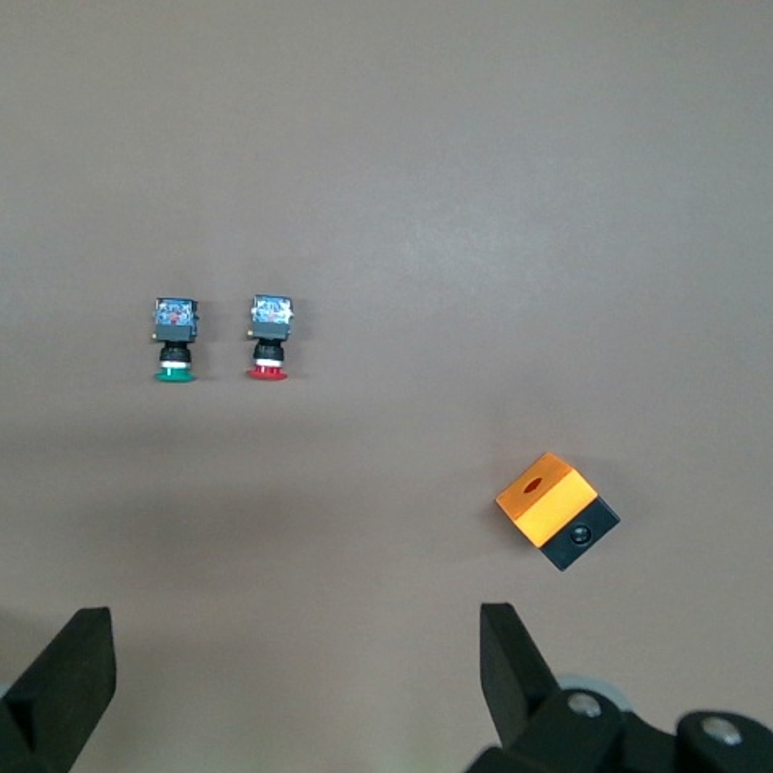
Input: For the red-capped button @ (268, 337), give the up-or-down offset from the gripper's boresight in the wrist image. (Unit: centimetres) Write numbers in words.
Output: Six centimetres up.
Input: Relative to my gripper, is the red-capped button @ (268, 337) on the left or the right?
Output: Left.
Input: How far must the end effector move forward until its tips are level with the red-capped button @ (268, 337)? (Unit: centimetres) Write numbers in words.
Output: Forty-three centimetres.
